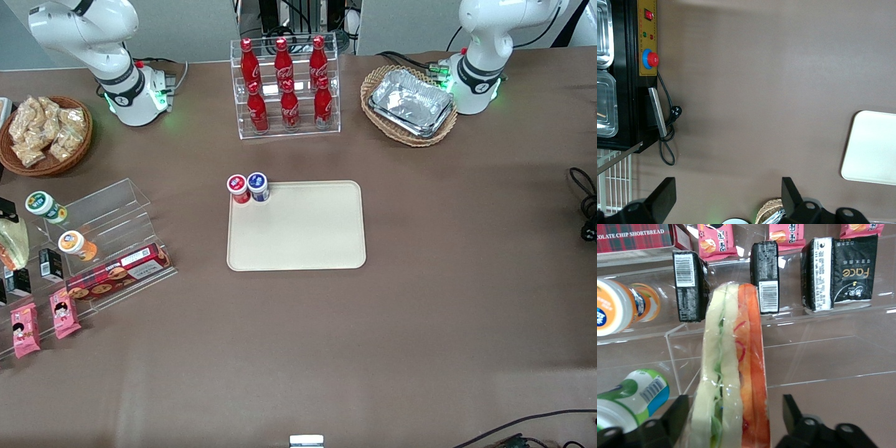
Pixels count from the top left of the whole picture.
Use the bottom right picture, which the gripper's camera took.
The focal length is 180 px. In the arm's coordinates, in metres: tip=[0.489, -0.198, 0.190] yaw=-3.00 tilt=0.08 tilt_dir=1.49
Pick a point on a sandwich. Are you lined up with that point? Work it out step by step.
Sandwich: at (732, 369)
Spot straight below the gripper: (737, 397)
Offset right in the image ≈ 0.000 m
Offset up in the image ≈ 0.034 m
Image right, in the arm's axes = (cos(yaw), sin(yaw)) = (cos(-3.00), sin(-3.00)) = (-0.990, -0.141)
Image up, in the arm's axes = (-sin(yaw), cos(yaw)) = (0.141, -0.990)
Move = offset right × image right + offset up × image up = 0.000 × (-0.990, -0.141) + 0.034 × (0.141, -0.990) = (0.005, -0.034) m
Target = tip + move = (0.489, -0.198) + (0.005, -0.034) = (0.494, -0.232) m
Distance to move = √(0.005² + (-0.034)²) = 0.034 m
Lined up (within 0.02 m)? 0.034 ≥ 0.02, so no
